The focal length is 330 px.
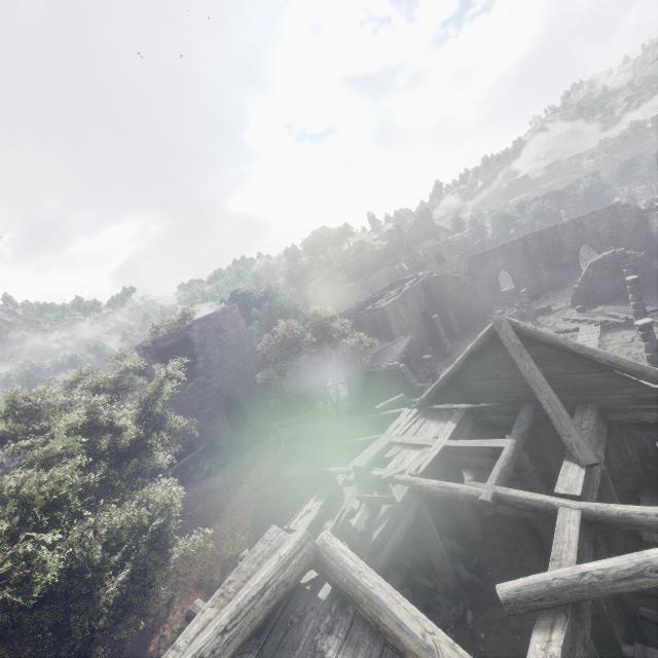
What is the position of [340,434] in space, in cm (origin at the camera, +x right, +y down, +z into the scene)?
(71, 630, 1966)

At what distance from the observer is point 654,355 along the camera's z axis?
47.1ft

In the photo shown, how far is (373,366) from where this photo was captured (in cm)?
2461

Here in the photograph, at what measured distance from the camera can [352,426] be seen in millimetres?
20156

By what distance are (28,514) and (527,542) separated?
13.9 m

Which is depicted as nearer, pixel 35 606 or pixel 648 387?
pixel 35 606

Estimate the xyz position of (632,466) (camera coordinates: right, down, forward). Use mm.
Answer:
(9415, 4253, 10195)

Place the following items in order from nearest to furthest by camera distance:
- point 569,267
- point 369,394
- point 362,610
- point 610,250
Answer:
point 362,610 → point 369,394 → point 610,250 → point 569,267

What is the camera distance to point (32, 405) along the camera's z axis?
1177 cm

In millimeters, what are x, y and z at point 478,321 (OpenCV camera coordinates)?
(15985, -824, 35156)

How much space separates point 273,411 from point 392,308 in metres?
13.9

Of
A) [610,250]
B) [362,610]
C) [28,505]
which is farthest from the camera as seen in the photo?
[610,250]

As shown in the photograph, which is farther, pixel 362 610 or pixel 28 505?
pixel 28 505

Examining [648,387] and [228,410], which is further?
[228,410]

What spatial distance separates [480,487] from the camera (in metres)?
8.39

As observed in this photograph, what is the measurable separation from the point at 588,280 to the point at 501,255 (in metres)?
12.9

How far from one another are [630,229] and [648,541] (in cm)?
3593

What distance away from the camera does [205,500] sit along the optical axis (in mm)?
16859

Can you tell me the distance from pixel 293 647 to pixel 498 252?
4429 cm

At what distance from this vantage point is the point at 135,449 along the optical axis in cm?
1388

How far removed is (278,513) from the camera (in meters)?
14.0

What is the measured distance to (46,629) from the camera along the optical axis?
7289mm

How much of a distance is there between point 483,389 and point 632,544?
5475mm
